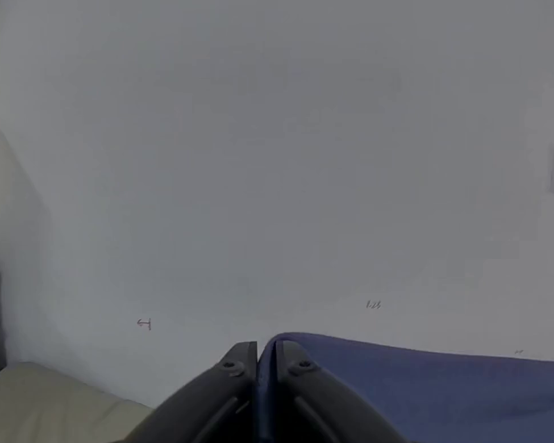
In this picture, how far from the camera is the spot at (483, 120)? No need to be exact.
79 centimetres
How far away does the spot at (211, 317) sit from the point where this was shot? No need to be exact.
87 centimetres
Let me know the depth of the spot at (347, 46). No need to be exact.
79 centimetres
